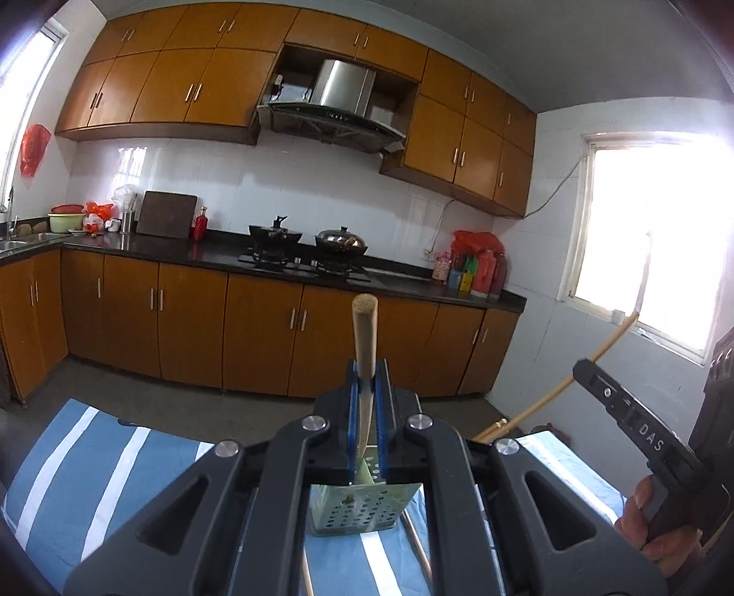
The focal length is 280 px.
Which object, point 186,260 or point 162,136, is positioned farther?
point 162,136

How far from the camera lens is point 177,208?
4.869ft

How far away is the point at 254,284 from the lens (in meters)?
1.295

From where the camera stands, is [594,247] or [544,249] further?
[544,249]

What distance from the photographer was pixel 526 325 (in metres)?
1.819

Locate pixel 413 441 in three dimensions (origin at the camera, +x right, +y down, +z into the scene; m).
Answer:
(0.013, 0.040, 0.072)

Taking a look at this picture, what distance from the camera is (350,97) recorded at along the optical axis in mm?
1382

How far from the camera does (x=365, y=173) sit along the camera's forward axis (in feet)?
6.102

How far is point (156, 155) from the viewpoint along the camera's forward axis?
4.467 feet

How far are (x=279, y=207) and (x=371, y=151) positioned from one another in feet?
2.477

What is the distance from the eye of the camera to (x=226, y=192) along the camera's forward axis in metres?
1.612

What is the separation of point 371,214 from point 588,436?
6.900 ft

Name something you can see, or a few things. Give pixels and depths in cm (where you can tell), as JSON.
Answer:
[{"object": "wooden chopstick", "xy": [364, 339]}, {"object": "window", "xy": [661, 239]}, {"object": "counter", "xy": [206, 255], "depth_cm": 129.2}, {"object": "green perforated utensil holder", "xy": [353, 509], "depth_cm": 28.5}]

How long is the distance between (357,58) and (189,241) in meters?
1.552

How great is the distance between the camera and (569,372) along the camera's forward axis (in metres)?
1.405

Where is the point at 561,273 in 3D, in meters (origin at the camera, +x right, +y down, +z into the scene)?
(1.328, -0.180, 1.576)

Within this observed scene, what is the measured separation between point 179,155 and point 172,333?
121.3 cm

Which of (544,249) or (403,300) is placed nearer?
(403,300)
